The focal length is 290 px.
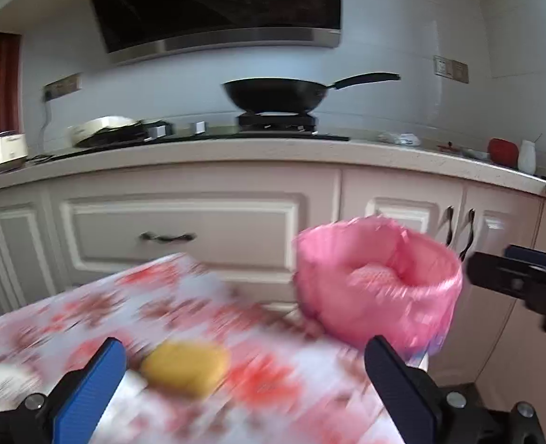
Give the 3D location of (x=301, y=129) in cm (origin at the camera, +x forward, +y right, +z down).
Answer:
(73.1, 7.5, -24.0)

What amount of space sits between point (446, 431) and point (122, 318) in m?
0.365

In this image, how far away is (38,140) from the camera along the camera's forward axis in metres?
1.112

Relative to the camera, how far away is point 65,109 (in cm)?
106.7

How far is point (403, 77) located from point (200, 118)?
2.720ft

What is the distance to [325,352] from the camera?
28.3cm

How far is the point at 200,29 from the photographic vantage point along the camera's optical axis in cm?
86.3

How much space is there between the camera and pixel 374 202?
1.884 ft

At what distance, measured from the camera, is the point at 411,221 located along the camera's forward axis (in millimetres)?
580

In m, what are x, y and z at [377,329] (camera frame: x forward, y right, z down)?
(0.286, 0.116, 0.112)

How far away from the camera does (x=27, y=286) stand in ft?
2.365

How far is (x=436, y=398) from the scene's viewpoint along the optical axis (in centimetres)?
6.6

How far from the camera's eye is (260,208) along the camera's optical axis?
0.592m

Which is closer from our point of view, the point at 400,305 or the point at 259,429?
the point at 259,429

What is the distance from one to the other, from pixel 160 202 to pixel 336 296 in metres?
0.453

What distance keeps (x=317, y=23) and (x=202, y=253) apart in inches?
33.66

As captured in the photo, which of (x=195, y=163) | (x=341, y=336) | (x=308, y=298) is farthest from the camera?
(x=195, y=163)

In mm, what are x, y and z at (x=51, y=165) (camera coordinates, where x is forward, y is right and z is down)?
(556, -535, -160)

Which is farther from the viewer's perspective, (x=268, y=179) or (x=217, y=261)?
(x=217, y=261)

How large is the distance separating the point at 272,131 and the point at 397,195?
1.133ft

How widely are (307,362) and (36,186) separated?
31.27 inches

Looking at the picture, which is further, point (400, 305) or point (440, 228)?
point (440, 228)

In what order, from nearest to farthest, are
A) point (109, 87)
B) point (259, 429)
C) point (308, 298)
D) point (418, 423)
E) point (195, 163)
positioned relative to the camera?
point (418, 423) < point (259, 429) < point (308, 298) < point (195, 163) < point (109, 87)
